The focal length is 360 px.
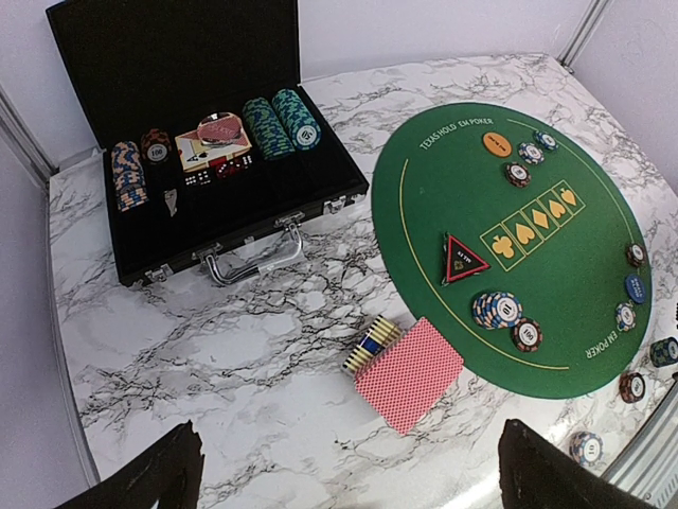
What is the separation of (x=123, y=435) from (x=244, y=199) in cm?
29.2

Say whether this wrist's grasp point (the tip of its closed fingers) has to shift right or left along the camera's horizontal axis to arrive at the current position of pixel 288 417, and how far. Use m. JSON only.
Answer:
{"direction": "left", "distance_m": 0.055}

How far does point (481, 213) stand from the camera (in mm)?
444

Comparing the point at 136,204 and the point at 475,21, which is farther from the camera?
the point at 475,21

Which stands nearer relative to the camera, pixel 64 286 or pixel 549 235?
pixel 64 286

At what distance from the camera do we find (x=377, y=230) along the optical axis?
1.362 feet

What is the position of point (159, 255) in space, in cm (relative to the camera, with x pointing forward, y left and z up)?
(33.9, 19.4, 0.7)

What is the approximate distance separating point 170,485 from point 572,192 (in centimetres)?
61.0

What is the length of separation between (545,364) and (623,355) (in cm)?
14.7

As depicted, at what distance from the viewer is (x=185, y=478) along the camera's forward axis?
81mm

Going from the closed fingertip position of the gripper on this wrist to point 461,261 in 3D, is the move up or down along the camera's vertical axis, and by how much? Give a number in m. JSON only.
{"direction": "up", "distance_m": 0.053}

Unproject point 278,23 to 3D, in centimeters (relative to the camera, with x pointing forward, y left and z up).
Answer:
(38.4, 8.7, 30.4)

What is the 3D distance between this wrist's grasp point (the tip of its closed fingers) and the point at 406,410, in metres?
0.227

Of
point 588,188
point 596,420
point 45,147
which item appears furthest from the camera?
point 588,188

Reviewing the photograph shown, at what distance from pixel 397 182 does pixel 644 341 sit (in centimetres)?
43.7

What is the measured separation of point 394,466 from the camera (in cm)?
30.5

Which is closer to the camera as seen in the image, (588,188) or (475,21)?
(588,188)

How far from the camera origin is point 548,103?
0.601m

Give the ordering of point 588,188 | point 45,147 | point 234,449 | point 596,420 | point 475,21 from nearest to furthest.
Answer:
point 234,449 < point 596,420 < point 45,147 < point 588,188 < point 475,21

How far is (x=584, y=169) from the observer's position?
1.714 ft

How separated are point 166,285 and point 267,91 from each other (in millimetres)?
290

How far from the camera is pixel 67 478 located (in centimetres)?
25.1

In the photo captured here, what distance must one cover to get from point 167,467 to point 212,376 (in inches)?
10.77

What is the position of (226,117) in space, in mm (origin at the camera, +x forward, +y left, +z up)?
(428, 157, 190)

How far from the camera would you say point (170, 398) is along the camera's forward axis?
0.310 m

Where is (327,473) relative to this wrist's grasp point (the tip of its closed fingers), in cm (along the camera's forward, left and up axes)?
(20.4, 1.8, -14.7)

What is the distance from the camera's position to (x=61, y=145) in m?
0.400
